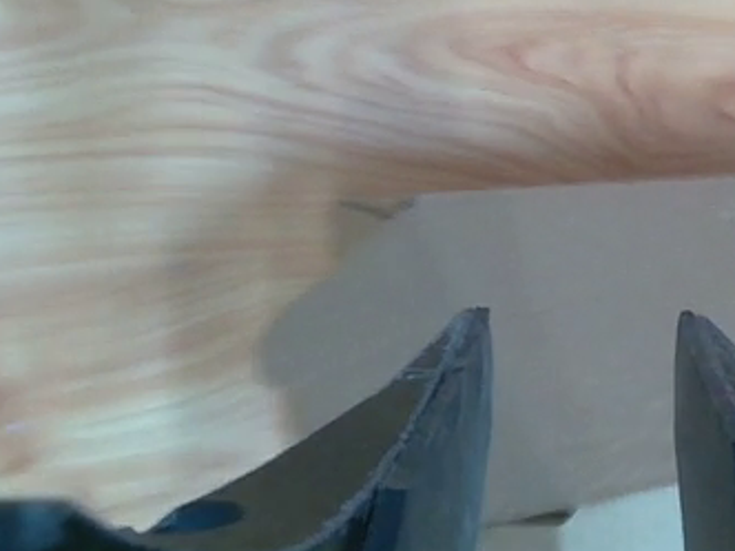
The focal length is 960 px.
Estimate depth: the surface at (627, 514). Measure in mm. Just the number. 181
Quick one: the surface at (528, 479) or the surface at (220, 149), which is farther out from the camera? surface at (220, 149)
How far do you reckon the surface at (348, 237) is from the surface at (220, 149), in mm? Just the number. 44
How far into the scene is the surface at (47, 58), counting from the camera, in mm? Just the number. 252
